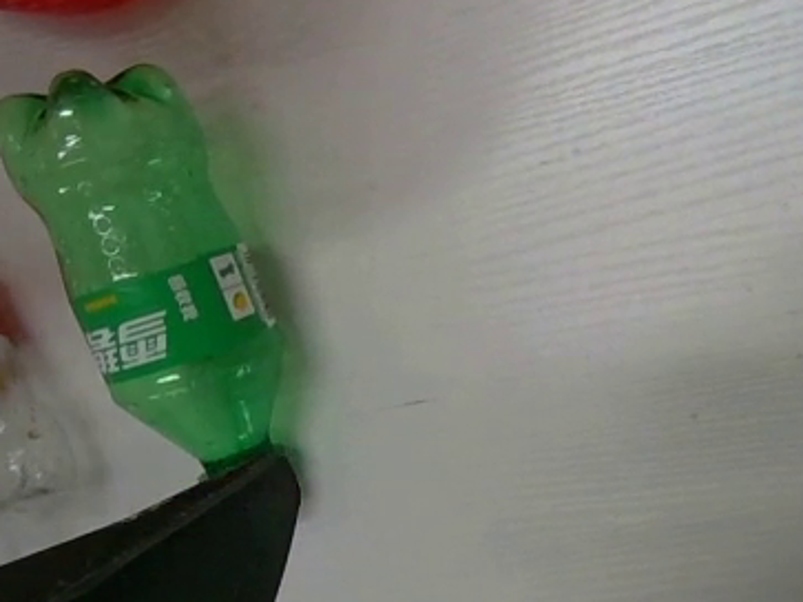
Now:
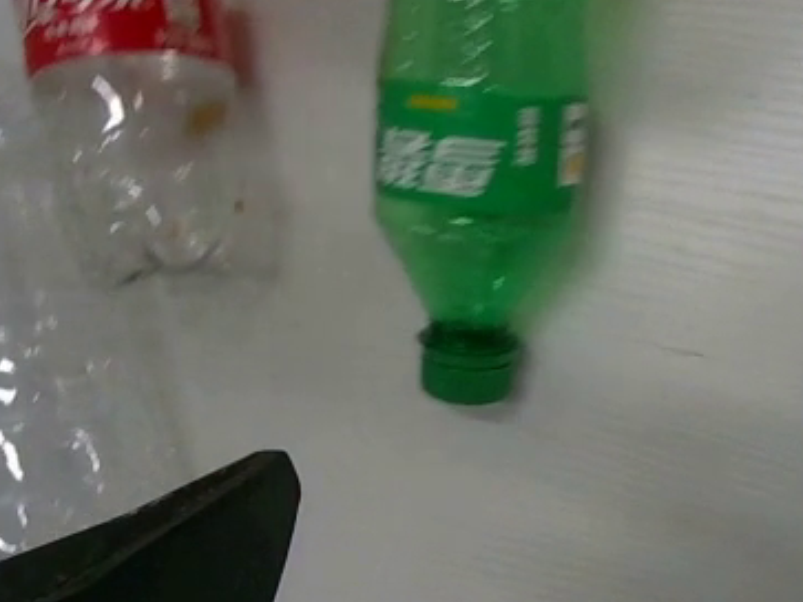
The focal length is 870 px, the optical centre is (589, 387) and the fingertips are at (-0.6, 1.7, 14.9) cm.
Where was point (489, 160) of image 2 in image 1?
[160, 327]
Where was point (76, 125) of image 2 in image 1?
out of view
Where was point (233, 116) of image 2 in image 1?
[19, 366]
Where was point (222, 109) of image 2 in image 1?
[9, 365]
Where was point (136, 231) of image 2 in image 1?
out of view
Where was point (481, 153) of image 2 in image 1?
[151, 325]
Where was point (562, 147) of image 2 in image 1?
[224, 291]
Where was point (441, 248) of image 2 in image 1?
[175, 404]
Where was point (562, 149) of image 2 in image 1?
[225, 292]
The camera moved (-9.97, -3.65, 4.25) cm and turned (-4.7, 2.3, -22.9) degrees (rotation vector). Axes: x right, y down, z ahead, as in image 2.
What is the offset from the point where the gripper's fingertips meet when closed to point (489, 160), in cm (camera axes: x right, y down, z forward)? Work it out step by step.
Same point in image 1: (160, 327)
Lens distortion: small
With the camera's turn undone = (160, 327) rotated by (4.7, -2.3, 22.9) degrees = (183, 78)
Disparity in x = 183 - 489 = -306 px
Pixels from centre = 183 - 589 = -406 px
Depth = (focal length * move right - pixels from centre * move ahead) / disparity = (870 * (-9.97) - (-406) * 4.25) / (-306) = (-8673.9 - (-1725.5)) / (-306) = -6948.4 / (-306) = 22.7 cm
Right of the camera = (x - centre x) * depth / focal length = (489 - 589) * 22.7 / 870 = -2.6 cm
Down from the camera = (y - centre y) * depth / focal length = (160 - 387) * 22.7 / 870 = -5.9 cm
Offset = (right, down, depth) - fingertips = (-2.6, -5.9, 22.7) - (-0.6, 1.7, 14.9) = (-2.0, -7.6, 7.8) cm
Between the fingers? no
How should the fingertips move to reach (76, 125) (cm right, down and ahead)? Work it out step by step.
Same point in image 1: out of view, so can't triangulate
Depth: about 26.3 cm
Right of the camera: about -15.7 cm
Down from the camera: about -8.0 cm
Offset = (right, down, depth) - fingertips = (-15.7, -8.0, 26.3) - (-0.6, 1.7, 14.9) = (-15.1, -9.7, 11.4) cm
Between the fingers? no
